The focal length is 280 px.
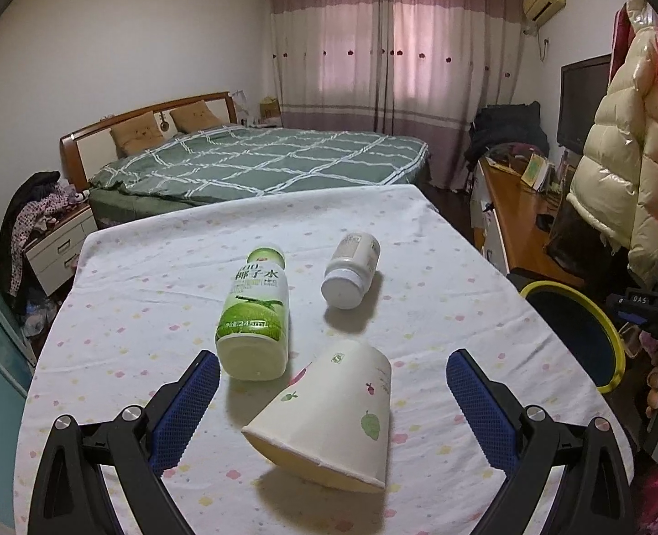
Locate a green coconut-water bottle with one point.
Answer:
[254, 315]

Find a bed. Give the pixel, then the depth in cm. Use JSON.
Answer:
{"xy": [264, 158], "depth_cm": 152.2}

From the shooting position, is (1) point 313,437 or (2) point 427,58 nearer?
(1) point 313,437

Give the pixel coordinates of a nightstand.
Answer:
(59, 245)

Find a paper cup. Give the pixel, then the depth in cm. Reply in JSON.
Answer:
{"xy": [332, 414], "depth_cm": 13.3}

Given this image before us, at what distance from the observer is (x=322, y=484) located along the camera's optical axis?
138 millimetres

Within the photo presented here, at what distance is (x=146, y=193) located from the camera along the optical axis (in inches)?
46.77

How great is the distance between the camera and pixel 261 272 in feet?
0.785

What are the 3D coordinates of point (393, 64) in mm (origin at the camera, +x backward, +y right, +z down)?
(-2333, 675, -2151)

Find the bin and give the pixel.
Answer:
(574,323)

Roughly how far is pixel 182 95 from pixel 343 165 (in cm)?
207.7

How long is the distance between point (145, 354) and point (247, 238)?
0.712ft

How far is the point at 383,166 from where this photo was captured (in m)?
1.318

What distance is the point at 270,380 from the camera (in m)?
0.210

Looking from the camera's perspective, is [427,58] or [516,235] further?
[427,58]

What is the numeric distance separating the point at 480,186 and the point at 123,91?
289.3 centimetres

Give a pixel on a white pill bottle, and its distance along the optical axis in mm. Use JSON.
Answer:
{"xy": [351, 273], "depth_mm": 263}

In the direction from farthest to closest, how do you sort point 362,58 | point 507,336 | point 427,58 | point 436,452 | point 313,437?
point 362,58 > point 427,58 > point 507,336 > point 436,452 > point 313,437

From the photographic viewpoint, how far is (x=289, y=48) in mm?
2626

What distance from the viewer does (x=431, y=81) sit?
2287 mm

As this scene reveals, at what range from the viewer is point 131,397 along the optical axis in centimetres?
17.9

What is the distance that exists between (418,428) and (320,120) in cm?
337.6

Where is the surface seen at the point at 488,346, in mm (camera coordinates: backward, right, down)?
(-234, 155, 75)
